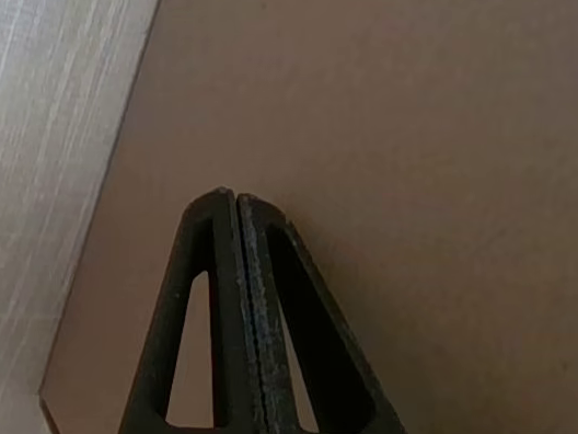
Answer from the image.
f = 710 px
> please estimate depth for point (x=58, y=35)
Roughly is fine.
8 inches.
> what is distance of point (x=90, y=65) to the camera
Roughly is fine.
8 inches.
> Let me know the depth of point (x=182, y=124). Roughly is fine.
8 inches.
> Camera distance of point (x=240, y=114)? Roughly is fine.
7 inches.
